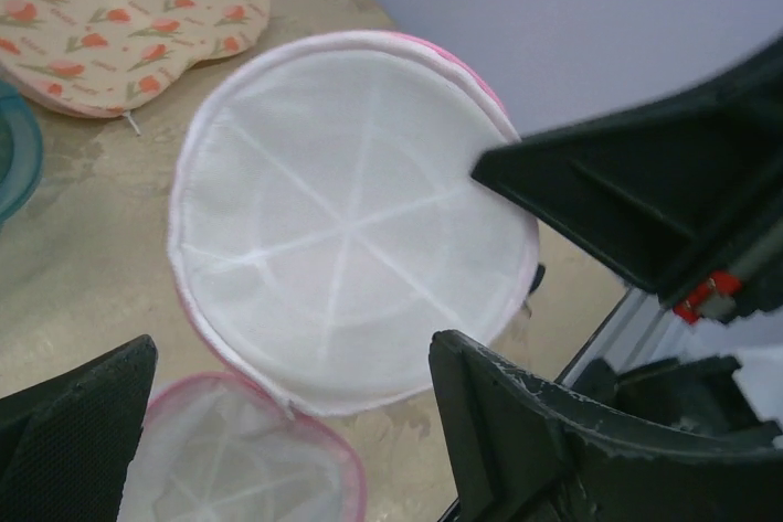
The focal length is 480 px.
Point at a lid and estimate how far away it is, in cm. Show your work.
Position in the image: (346, 248)
Endpoints: (301, 39), (397, 400)
Apparent span = sqrt((397 - 301)^2 + (400 - 39)^2) = 374 px
Real span: about 15.2 cm
Depth = focal length * real span / apparent span = 480 * 15.2 / 374 = 19.5 cm
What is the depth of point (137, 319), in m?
0.349
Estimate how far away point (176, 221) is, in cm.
20.1
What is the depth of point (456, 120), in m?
0.189
